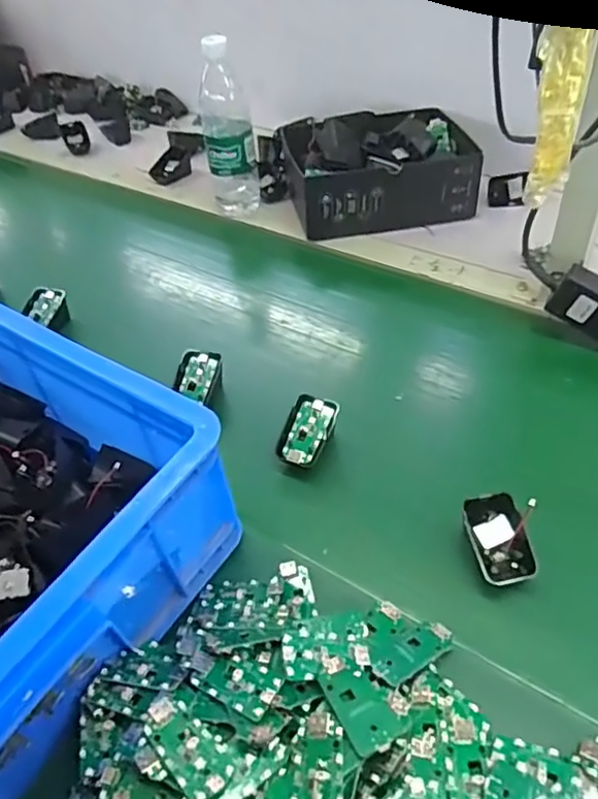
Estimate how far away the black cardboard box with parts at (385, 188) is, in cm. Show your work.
Endpoints: (287, 183), (483, 157)
Real size ~ 28.0 cm
Size in the image = sqrt((483 - 287)**2 + (183 - 157)**2) = 198 px
Focal length ~ 630 px
Depth = focal length * real size / size in the image = 630 * 28.0 / 198 = 89.1 cm
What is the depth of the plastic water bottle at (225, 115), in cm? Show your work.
Endpoints: (211, 35), (242, 217)
Real size ~ 25.3 cm
Size in the image = sqrt((242 - 211)**2 + (217 - 35)**2) = 185 px
Depth = focal length * real size / size in the image = 630 * 25.3 / 185 = 86.2 cm
